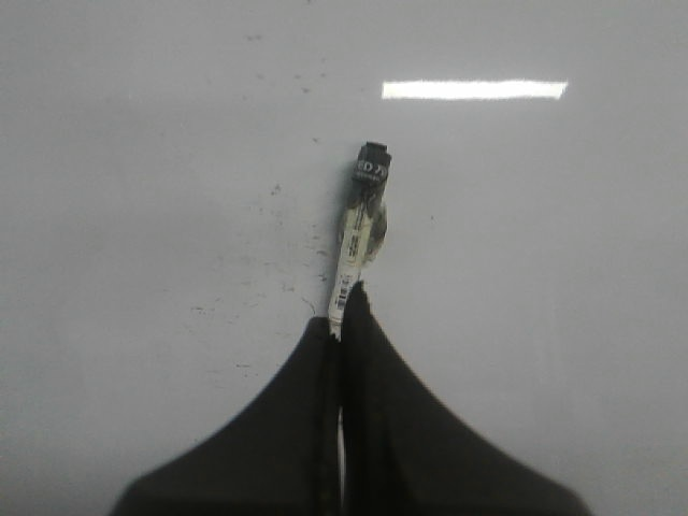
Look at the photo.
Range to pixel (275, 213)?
33.7 cm

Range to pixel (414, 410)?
7.8 cm

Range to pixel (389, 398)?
8.1 cm

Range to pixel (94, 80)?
31.8 cm

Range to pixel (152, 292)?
35.1 cm

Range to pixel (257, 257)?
34.4 cm

